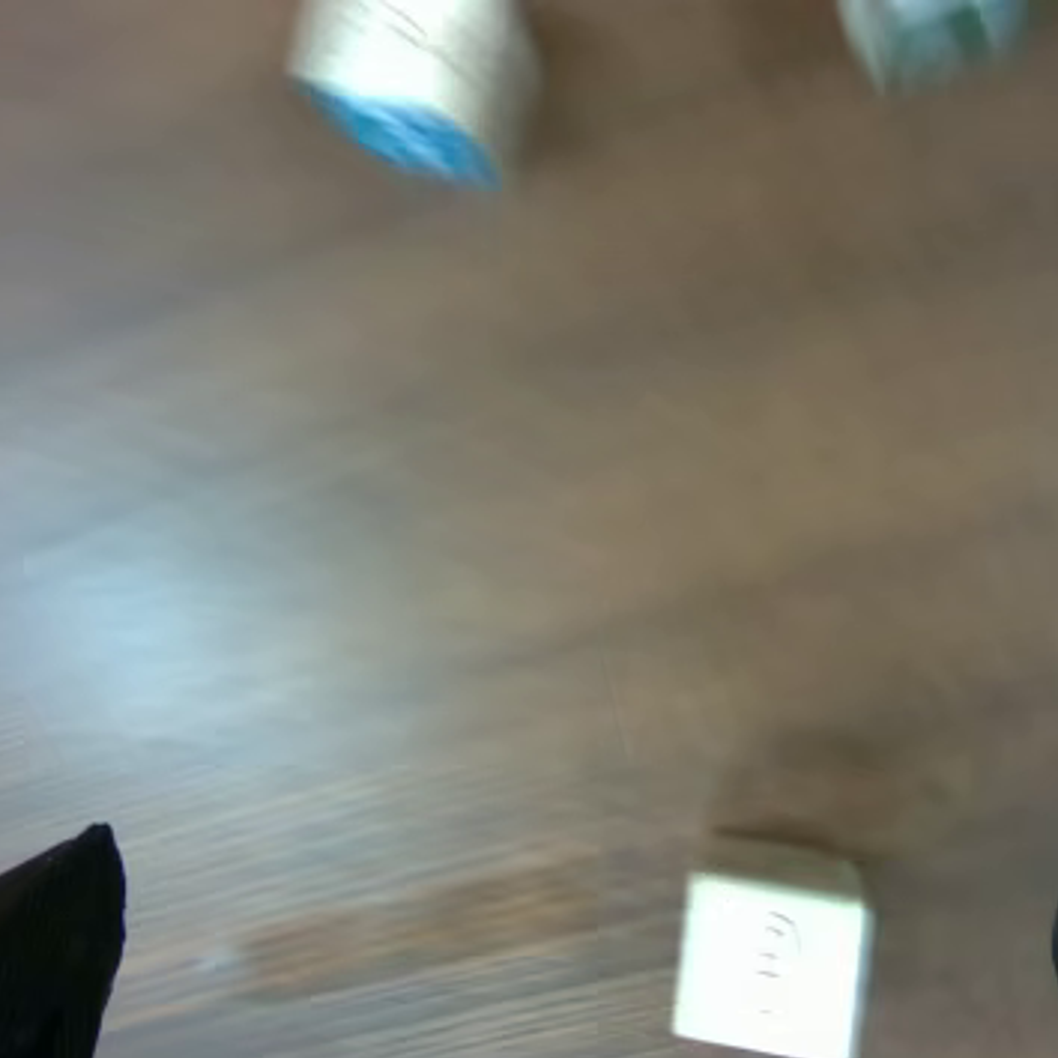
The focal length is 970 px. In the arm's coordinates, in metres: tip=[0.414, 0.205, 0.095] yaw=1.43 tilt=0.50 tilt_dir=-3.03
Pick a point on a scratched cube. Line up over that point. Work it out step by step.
Scratched cube: pixel (413, 70)
Spot straight below the gripper: (662, 730)
Gap right in the picture ≈ -0.046 m
Gap up in the picture ≈ 0.129 m
Picture right, in the arm's axes = (cos(yaw), sin(yaw)) = (cos(1.43), sin(1.43)) = (0.140, 0.990)
Picture up, in the arm's axes = (-sin(yaw), cos(yaw)) = (-0.990, 0.140)
Move = gap right × picture right + gap up × picture up = -0.046 × (0.140, 0.990) + 0.129 × (-0.990, 0.140) = (-0.134, -0.027) m
Target = tip + move = (0.414, 0.205) + (-0.134, -0.027) = (0.280, 0.178) m
Length of the move = √((-0.134)² + (-0.027)²) = 0.137 m
Lined up to begin with (within 0.02 m)? 0.137 ≥ 0.02, so no
